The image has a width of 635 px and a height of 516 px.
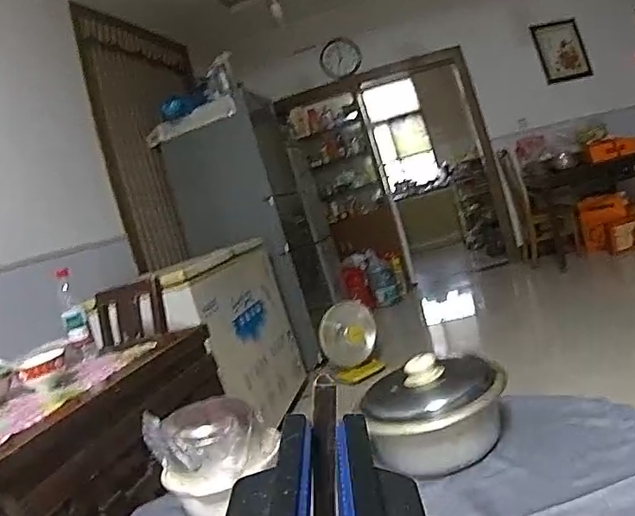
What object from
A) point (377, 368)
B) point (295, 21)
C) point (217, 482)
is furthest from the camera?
point (295, 21)

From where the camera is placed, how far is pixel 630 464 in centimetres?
52.4

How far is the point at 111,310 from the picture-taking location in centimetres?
180.1

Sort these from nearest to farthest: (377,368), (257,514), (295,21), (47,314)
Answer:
(257,514) → (47,314) → (377,368) → (295,21)

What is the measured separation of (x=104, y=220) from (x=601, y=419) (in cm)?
252.5

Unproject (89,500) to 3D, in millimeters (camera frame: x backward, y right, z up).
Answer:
(-721, -362, -377)

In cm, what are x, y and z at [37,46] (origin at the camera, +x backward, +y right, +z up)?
(-233.2, -144.6, 112.2)

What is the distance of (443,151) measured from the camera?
16.169 ft

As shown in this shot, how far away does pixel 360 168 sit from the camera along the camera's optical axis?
4998mm

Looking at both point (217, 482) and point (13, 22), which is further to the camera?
point (13, 22)

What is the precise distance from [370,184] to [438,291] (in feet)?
4.160

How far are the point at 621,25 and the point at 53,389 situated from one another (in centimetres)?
525.6

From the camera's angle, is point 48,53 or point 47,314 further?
point 48,53

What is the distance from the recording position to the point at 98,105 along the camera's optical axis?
2779 mm

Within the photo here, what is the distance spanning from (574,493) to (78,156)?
2655 millimetres

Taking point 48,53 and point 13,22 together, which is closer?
point 13,22

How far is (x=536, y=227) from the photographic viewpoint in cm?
442.7

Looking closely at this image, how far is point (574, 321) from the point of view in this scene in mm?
2689

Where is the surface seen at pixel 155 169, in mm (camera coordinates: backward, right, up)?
(-3239, -1022, 567)

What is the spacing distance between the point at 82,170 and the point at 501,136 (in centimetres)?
356.9

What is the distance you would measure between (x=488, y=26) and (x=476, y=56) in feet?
1.069

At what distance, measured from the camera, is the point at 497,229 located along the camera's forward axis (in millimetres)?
4923

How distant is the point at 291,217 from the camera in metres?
3.494
